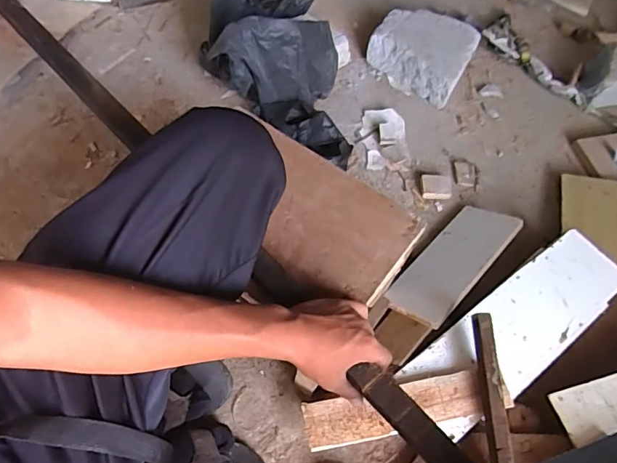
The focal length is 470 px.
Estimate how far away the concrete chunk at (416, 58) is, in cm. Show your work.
Edges: (377, 26), (463, 74)
Actual span ≈ 20.9 cm
Apparent span = √((463 - 377)² + (74 - 26)²) = 98 px
Distance from the camera = focal length × actual span / apparent span = 470 × 20.9 / 98 = 100.2 cm
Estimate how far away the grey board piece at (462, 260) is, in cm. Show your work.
Edges: (496, 212), (408, 317)
Actual span ≈ 22.6 cm
Apparent span = √((496 - 408)² + (317 - 212)²) = 137 px
Distance from the camera = focal length × actual span / apparent span = 470 × 22.6 / 137 = 77.5 cm
